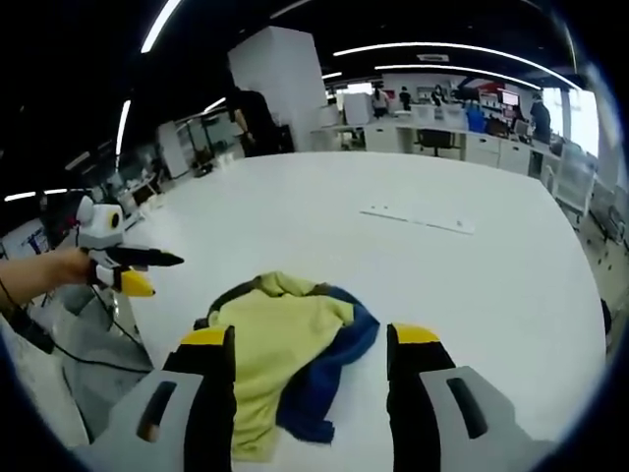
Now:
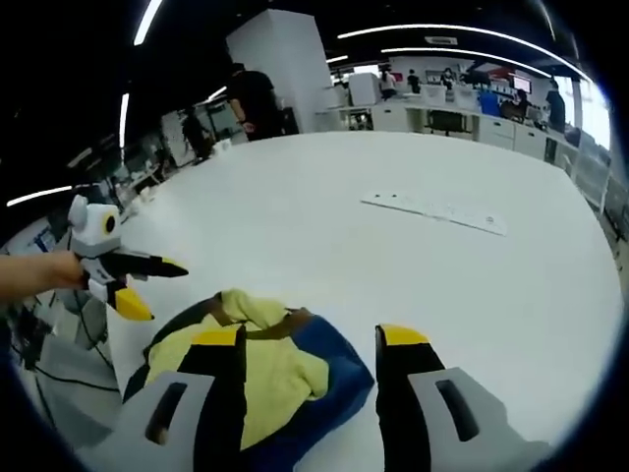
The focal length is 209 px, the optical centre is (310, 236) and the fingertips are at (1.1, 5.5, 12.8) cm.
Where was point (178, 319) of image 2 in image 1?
[229, 293]
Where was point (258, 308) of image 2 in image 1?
[295, 282]
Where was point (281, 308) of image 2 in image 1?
[310, 282]
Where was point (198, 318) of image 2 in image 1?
[243, 293]
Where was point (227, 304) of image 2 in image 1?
[267, 281]
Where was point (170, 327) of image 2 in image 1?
[223, 299]
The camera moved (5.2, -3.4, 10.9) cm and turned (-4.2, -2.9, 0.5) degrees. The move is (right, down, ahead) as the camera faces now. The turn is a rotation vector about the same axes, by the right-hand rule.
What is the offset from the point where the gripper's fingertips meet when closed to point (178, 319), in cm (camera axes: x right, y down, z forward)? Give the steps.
Same point in image 1: (229, 293)
Lens distortion: too large to triangulate
Depth by eye ≈ 22.6 cm
Right of the camera ≈ -18.0 cm
Down from the camera ≈ 11.2 cm
Offset = (right, down, depth) − fingertips = (-18.0, 11.2, 22.6) − (1.1, 5.5, 12.8) = (-19.1, 5.7, 9.8) cm
Would closing now pinch that exact spot? no
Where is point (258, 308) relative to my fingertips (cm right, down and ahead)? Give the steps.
Same point in image 1: (295, 282)
Lens distortion: small
With the camera's turn undone = (295, 282) rotated by (4.2, 2.9, -0.5) degrees = (306, 266)
Disparity in x = 306 − 258 = 48 px
Pixels from centre = 306 − 310 = -4 px
Depth = (focal length × move right − pixels from centre × move ahead) / disparity = (209 × 5.2 − (-4) × 10.9) / 48 = (1086.8 − (-43.6)) / 48 = 1130.4 / 48 = 23.6 cm
Right of the camera ≈ -6.2 cm
Down from the camera ≈ 8.6 cm
Offset = (right, down, depth) − fingertips = (-6.2, 8.6, 23.6) − (1.1, 5.5, 12.8) = (-7.3, 3.1, 10.8) cm
Would closing now pinch that exact spot? no
